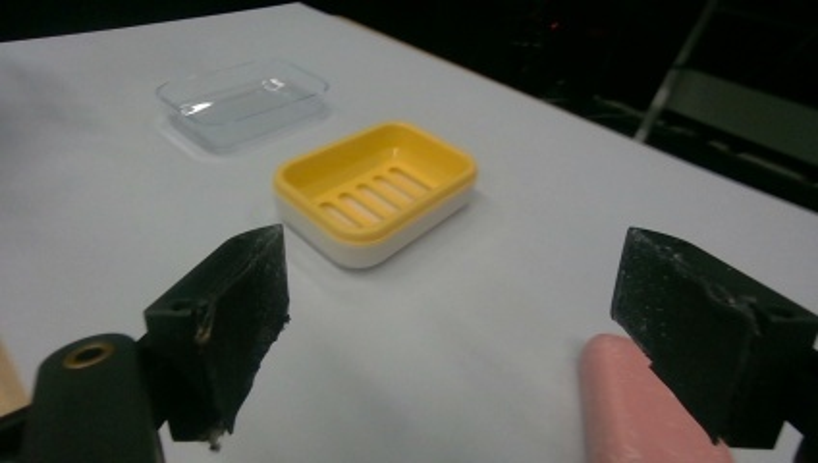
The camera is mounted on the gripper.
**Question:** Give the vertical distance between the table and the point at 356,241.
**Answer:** 1.3 inches.

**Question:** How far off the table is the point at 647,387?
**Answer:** 1.2 inches.

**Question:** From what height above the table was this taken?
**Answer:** 7.8 inches.

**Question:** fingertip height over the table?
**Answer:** 4.7 inches.

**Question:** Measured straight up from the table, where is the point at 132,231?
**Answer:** 0.0 inches.

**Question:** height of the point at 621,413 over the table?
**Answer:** 1.1 inches.

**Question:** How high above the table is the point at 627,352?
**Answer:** 1.1 inches.

